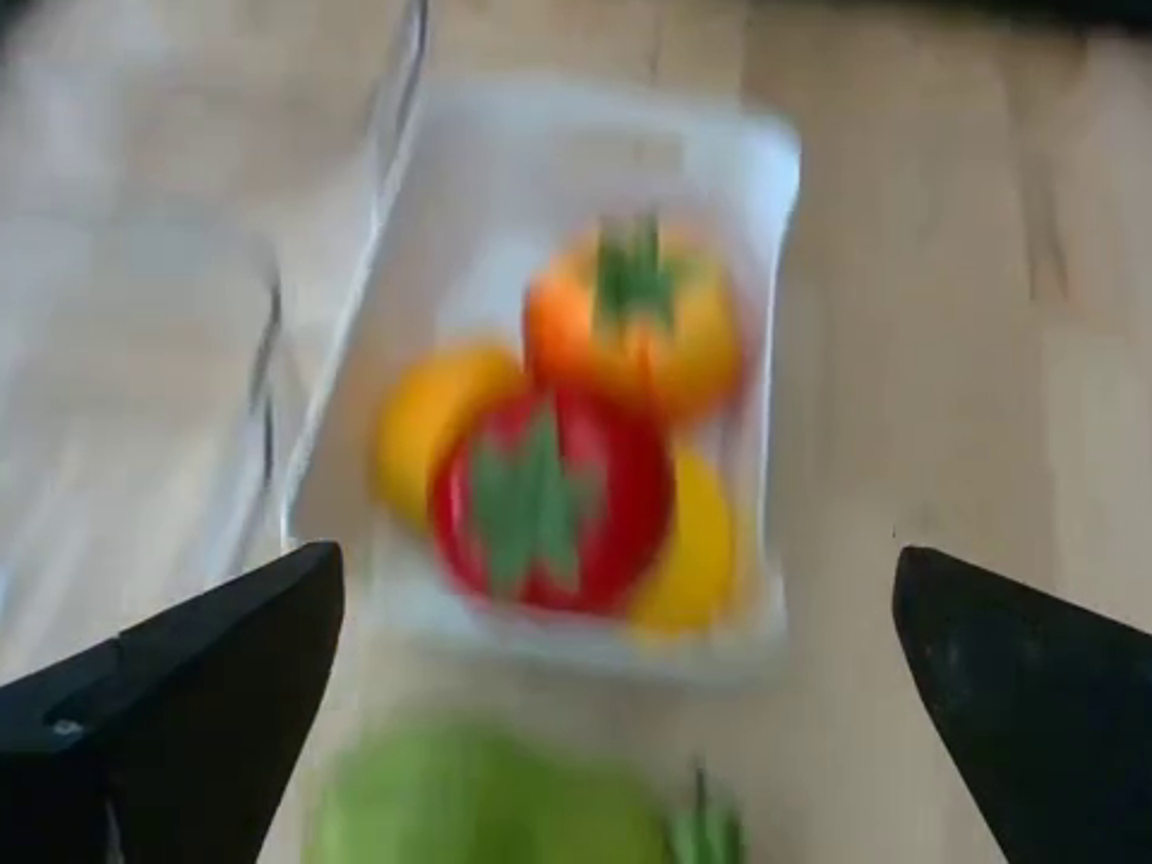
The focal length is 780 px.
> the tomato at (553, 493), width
6.0 cm or so.
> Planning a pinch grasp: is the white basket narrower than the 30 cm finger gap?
yes
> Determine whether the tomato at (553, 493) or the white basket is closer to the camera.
The tomato is nearer the lens.
